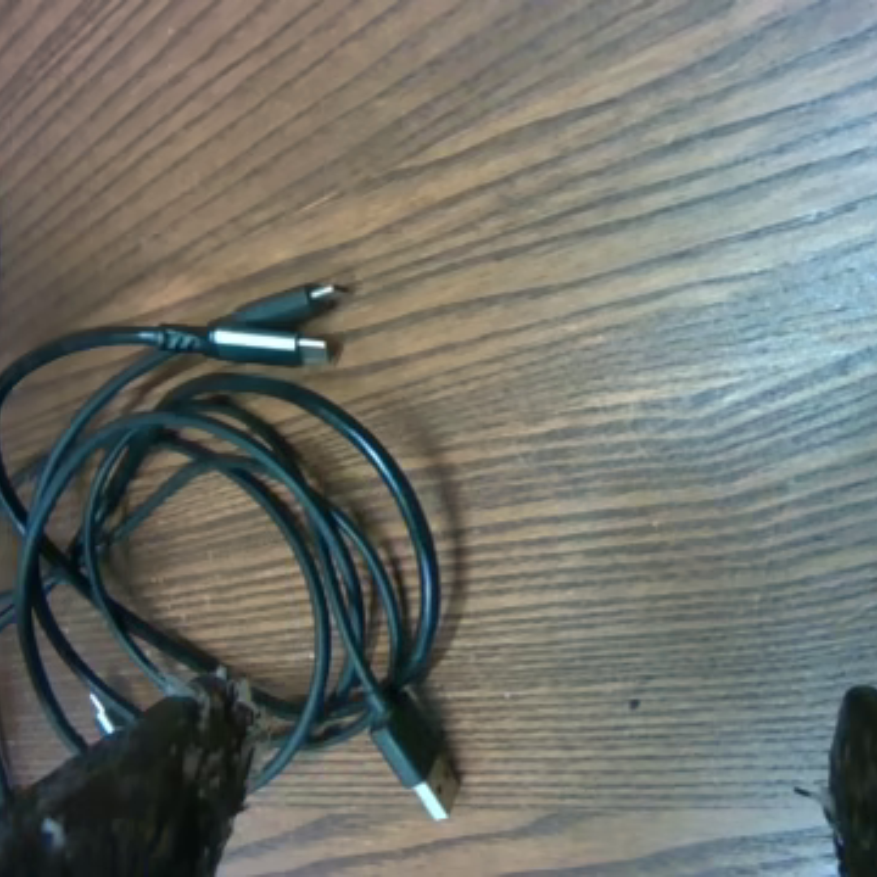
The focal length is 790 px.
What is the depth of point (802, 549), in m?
0.161
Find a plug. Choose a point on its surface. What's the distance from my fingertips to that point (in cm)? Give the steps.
Where the fingertips would meet: at (550, 725), depth ~ 9.5 cm
Plug: at (408, 739), depth ~ 19.9 cm
Forward = object depth - fingertip depth = 19.9 - 9.5 = 10.4 cm
Right of the fingertips ~ -3.6 cm
Down from the fingertips ~ 4.2 cm
Total distance = sqrt(forward**2 + right**2 + down**2) = sqrt(10.4**2 + (-3.6)**2 + 4.2**2) = 11.8 cm
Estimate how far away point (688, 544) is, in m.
0.172
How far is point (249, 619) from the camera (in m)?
0.233
